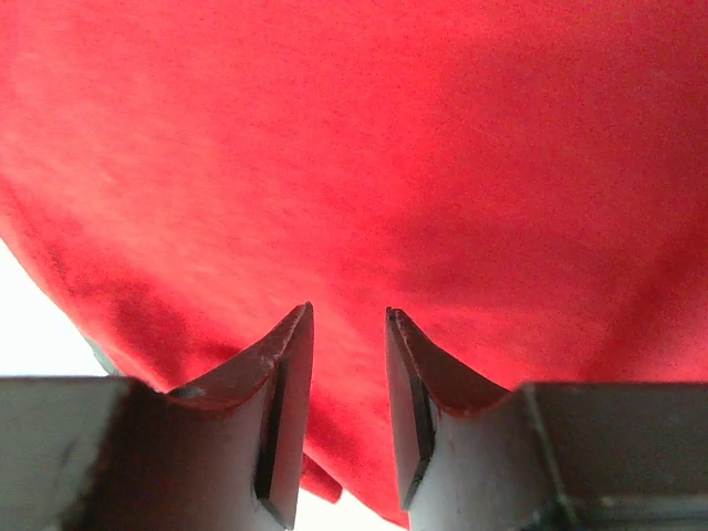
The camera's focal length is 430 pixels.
distance from camera to the point at <622, 250> in mm? Format: JSON
Answer: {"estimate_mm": 118}
distance from camera to the point at <423, 128> in mm? Format: JSON
Answer: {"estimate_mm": 114}
distance from camera to the point at <526, 308> in mm? Format: JSON
Answer: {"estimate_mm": 142}
